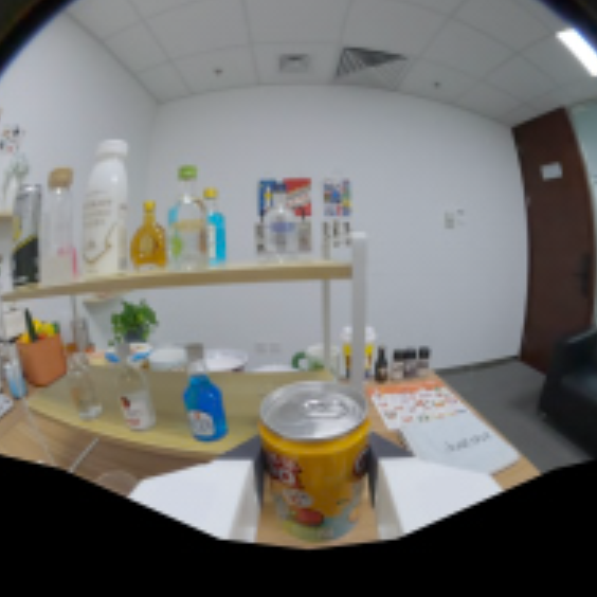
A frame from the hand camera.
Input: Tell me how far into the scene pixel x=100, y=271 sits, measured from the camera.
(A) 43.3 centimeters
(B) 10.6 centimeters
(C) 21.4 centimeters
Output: C
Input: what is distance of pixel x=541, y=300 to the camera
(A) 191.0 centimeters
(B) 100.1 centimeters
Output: A
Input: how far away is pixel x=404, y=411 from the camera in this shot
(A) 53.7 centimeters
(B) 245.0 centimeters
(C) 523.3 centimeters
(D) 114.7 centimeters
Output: A
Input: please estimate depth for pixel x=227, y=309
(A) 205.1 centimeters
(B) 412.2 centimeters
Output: A
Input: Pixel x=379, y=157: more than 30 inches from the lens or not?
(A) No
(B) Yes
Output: B
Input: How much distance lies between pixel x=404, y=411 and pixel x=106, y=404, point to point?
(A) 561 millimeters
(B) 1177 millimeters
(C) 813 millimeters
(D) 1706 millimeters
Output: A
